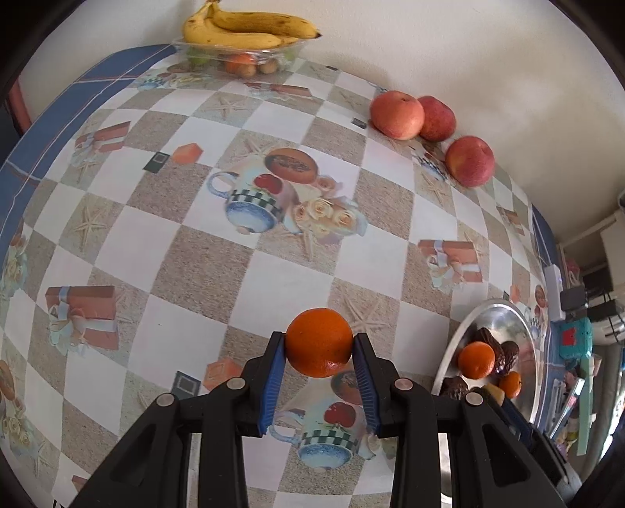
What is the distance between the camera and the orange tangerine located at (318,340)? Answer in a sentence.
It's roughly 106 mm from the lens.

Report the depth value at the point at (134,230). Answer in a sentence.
It's 161 mm away.

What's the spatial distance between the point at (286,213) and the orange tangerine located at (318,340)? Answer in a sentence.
They're about 132 mm apart.

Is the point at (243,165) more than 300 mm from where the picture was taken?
no

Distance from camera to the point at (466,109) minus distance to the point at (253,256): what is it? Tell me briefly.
126 mm, approximately.

